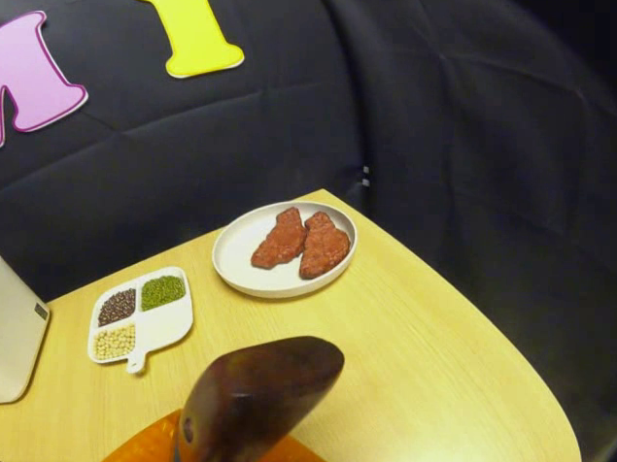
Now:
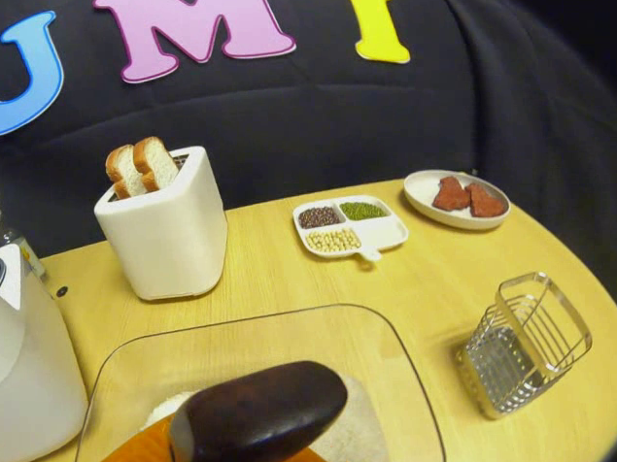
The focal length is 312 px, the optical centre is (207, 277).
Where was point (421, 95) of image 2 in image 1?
[268, 99]
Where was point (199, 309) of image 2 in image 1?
[14, 415]
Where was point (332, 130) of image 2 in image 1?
[155, 178]
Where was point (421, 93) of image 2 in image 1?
[267, 96]
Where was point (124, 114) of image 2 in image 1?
out of view
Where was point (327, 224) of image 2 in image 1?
[120, 317]
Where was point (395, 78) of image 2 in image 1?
[228, 88]
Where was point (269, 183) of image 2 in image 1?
[101, 254]
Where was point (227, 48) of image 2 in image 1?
[17, 122]
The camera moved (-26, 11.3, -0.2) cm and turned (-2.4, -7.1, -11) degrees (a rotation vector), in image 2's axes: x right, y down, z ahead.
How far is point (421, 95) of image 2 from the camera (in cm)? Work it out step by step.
Match in image 1: (268, 99)
Lens distortion: too large to triangulate
Estimated depth ≈ 50.3 cm
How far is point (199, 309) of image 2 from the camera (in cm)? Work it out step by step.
Match in image 1: (14, 415)
Lens distortion: too large to triangulate
Estimated depth ≈ 38.5 cm
